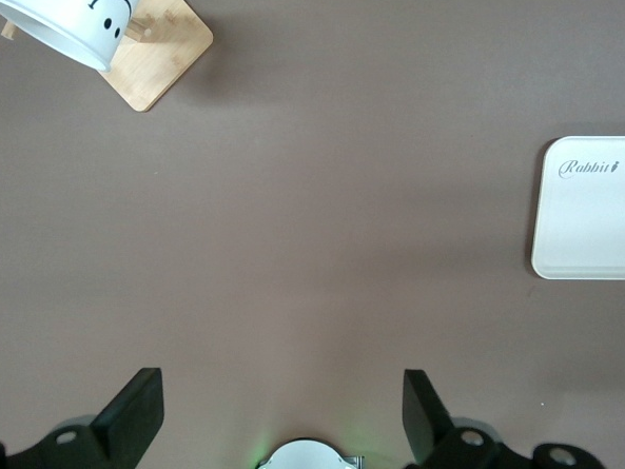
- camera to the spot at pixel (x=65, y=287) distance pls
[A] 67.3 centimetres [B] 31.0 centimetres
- A
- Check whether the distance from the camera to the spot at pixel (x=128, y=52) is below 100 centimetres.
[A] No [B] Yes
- B
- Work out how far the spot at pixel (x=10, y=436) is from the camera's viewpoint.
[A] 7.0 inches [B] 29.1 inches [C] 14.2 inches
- B
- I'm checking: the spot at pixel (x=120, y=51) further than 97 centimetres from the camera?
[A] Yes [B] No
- B
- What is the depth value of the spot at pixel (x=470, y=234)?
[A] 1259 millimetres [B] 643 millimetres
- B
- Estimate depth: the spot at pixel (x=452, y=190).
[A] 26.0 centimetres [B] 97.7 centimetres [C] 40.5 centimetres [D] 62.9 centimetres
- D
